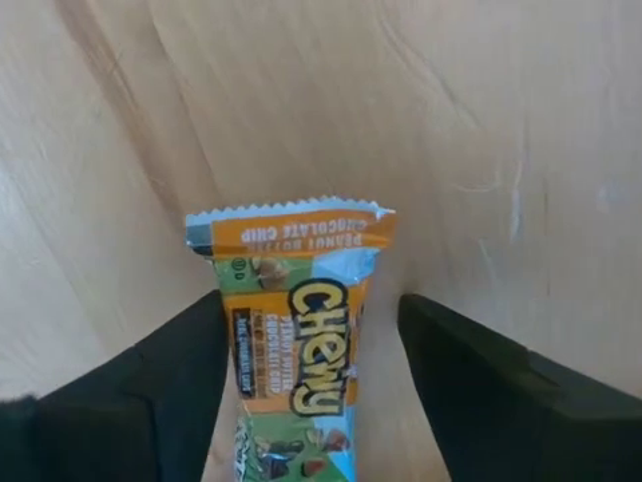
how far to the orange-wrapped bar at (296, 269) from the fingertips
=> The gap is 3 cm.
